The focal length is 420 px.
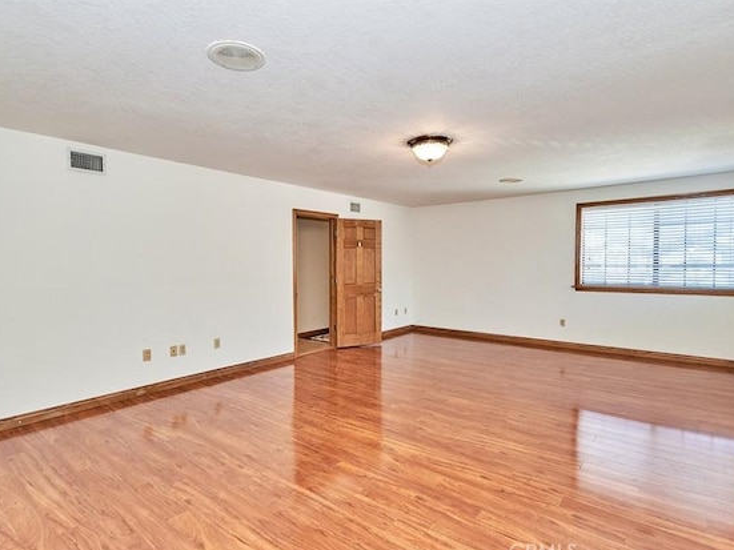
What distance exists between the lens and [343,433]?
3181 millimetres

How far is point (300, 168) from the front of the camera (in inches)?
183

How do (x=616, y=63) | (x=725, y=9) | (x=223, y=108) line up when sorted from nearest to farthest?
(x=725, y=9)
(x=616, y=63)
(x=223, y=108)

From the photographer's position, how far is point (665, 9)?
5.91 ft

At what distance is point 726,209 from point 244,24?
589 cm

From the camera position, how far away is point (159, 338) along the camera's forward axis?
425cm

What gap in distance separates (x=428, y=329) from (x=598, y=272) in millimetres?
2948

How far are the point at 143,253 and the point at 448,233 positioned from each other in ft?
16.5

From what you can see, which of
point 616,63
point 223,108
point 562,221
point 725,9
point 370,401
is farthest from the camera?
point 562,221

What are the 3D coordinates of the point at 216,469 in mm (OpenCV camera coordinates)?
(-967, 1246, 2625)

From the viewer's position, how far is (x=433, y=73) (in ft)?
7.73

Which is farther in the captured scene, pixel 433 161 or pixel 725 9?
pixel 433 161

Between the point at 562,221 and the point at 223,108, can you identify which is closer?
the point at 223,108

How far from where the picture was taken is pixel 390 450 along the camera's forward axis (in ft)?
9.49

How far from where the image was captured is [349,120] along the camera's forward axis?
3087mm

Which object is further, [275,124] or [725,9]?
[275,124]

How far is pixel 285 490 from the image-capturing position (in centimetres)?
239

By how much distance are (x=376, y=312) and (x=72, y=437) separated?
14.1 ft

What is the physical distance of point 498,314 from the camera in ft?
22.8

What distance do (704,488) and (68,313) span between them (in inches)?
189

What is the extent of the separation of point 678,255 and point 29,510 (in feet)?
22.5

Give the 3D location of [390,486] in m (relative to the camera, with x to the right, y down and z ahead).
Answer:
(0.14, 1.25, 2.44)

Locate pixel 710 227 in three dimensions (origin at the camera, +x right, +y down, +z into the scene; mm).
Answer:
(4228, -589, 5257)
